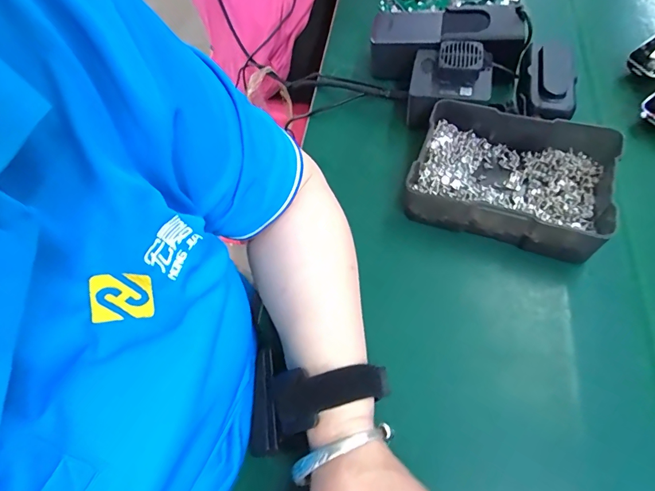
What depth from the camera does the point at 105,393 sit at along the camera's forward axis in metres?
0.19

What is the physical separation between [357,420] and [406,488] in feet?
0.14

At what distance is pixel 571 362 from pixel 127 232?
1.027 feet

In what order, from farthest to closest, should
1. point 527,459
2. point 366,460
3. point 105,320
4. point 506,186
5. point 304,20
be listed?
point 304,20 > point 506,186 > point 527,459 > point 366,460 > point 105,320

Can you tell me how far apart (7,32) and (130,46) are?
43mm

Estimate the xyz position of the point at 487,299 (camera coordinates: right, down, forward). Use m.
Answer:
(0.132, 0.045, 0.331)

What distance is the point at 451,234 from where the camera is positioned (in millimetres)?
362

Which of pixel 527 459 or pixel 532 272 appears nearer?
pixel 527 459

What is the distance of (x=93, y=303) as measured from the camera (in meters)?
0.18

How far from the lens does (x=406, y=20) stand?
1.455ft

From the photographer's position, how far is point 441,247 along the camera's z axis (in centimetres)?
35.8

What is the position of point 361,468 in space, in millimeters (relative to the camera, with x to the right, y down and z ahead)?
(18, 115, 208)

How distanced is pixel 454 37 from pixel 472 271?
0.804 feet

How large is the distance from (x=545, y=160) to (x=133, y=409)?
38.7 centimetres

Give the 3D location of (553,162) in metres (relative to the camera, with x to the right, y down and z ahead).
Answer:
(0.211, -0.078, 0.375)

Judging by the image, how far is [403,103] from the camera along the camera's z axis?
16.75 inches

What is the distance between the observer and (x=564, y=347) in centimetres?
30.5

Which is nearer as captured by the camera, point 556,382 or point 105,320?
point 105,320

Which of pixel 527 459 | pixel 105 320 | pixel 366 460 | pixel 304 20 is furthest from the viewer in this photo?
pixel 304 20

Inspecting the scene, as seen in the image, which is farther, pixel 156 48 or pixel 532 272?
pixel 532 272

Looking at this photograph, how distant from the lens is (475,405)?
30.8 centimetres

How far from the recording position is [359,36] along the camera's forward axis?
500 mm

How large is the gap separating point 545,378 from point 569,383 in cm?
1.6
